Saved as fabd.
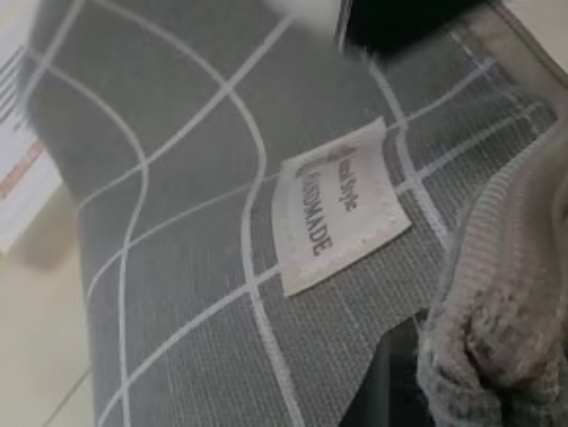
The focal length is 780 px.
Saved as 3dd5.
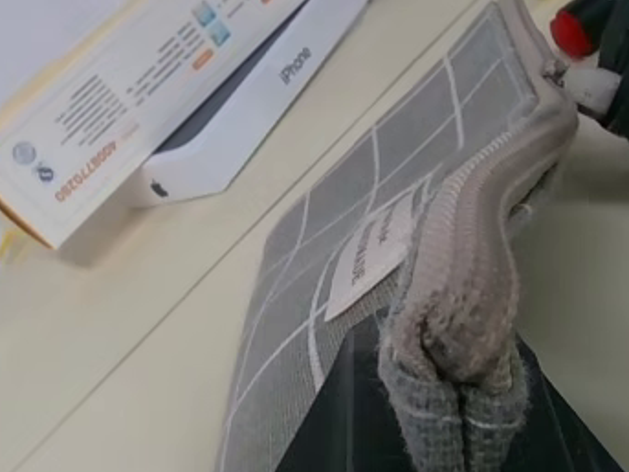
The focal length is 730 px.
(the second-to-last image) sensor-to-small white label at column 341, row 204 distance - 127mm
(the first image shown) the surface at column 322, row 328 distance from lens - 115mm
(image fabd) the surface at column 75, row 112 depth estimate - 198mm
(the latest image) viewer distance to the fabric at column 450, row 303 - 67mm
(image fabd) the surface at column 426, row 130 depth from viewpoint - 125mm
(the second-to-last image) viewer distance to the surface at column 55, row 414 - 270mm
